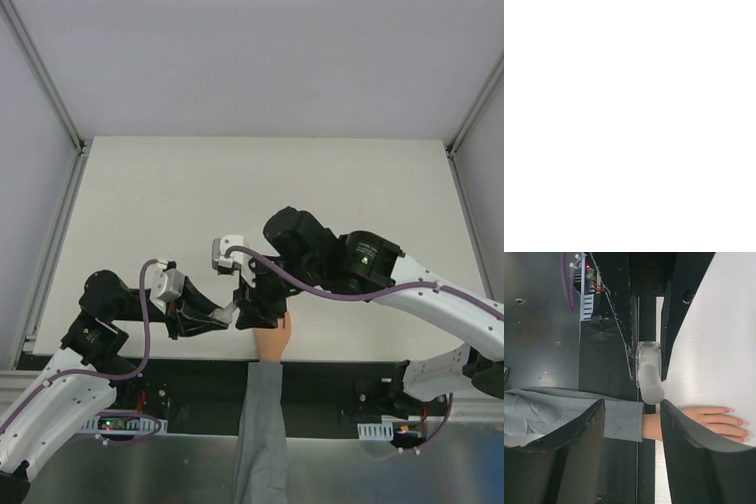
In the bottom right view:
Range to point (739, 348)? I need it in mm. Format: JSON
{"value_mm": 393}

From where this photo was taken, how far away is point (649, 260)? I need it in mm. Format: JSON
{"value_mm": 141}

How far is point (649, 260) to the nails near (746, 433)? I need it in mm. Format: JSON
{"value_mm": 362}

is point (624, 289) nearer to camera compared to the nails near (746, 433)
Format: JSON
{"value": true}

